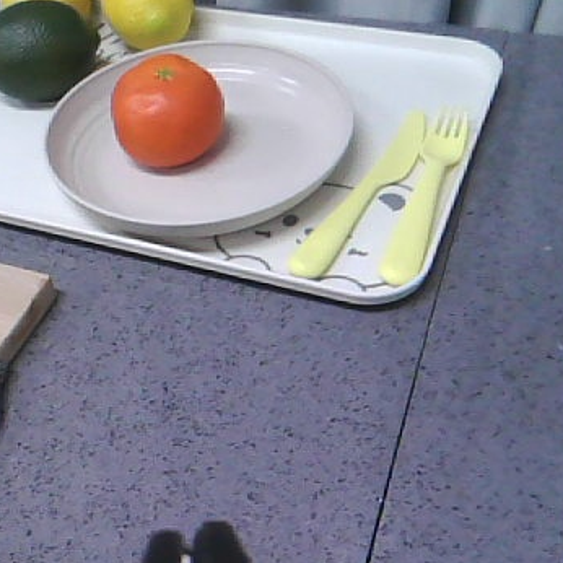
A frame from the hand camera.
1. Depth estimate for the plate @ x=282, y=144, please.
A. 534 millimeters B. 251 millimeters
A. 534 millimeters
2. Please work out how wide the orange @ x=166, y=101 is.
A. 36 millimeters B. 69 millimeters
B. 69 millimeters
3. Depth reading at the orange @ x=166, y=101?
A. 264 millimeters B. 483 millimeters
B. 483 millimeters
